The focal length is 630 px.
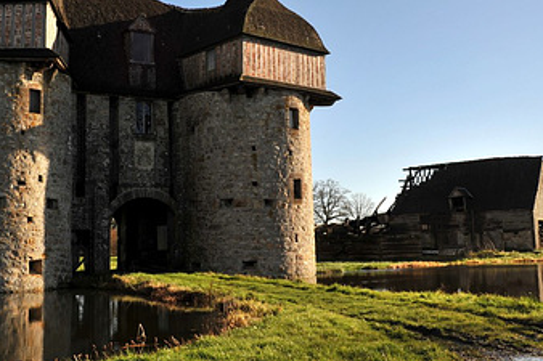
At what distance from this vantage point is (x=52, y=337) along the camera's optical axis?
13.0 meters

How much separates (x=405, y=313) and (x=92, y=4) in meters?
22.4

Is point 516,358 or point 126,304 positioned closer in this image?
point 516,358

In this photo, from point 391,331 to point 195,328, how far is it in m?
4.06

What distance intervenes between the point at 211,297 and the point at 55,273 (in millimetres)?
9573

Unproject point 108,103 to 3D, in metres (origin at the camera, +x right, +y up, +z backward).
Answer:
(-7.17, 3.40, -27.42)

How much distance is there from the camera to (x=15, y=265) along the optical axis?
874 inches

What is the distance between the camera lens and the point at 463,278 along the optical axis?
27998 mm

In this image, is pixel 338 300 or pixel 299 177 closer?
pixel 338 300

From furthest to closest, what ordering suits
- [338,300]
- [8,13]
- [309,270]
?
[309,270] → [8,13] → [338,300]

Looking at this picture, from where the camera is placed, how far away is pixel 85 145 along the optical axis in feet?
87.2

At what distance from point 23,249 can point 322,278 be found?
45.4 ft

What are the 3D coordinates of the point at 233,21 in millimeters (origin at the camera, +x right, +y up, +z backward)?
(-1675, 7034, -27395)

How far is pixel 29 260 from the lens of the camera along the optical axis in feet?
74.4

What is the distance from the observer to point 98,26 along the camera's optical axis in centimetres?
2865

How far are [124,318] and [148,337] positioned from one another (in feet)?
10.00

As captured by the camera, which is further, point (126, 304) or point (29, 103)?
point (29, 103)

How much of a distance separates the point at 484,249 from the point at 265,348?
1622 inches

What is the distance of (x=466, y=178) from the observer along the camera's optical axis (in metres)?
52.9

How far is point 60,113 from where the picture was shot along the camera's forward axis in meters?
24.8

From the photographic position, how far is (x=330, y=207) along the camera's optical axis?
76.8 meters

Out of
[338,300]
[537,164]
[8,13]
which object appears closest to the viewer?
[338,300]

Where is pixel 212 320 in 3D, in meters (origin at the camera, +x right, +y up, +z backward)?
(-1.30, -3.07, -14.16)
